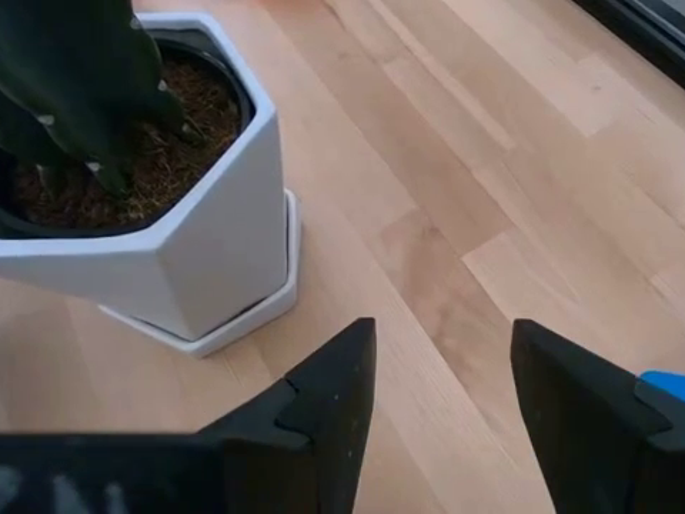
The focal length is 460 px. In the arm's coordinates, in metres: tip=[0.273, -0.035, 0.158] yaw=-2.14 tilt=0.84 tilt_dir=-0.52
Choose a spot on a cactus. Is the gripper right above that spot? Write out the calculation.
Cactus: pixel (56, 63)
Going straight down, the gripper lands at: (440, 426)
Offset right in the image ≈ -0.118 m
Offset up in the image ≈ 0.082 m
Image right, in the arm's axes = (cos(yaw), sin(yaw)) = (cos(-2.14), sin(-2.14)) = (-0.539, -0.842)
Image up, in the arm's axes = (-sin(yaw), cos(yaw)) = (0.842, -0.539)
Move = offset right · image right + offset up · image up = -0.118 · (-0.539, -0.842) + 0.082 · (0.842, -0.539) = (0.133, 0.055) m
Goal = tip + move = (0.273, -0.035) + (0.133, 0.055) = (0.406, 0.020) m
Distance to move = √(0.133² + 0.055²) = 0.144 m
Lined up (within 0.02 m)? 0.144 ≥ 0.02, so no
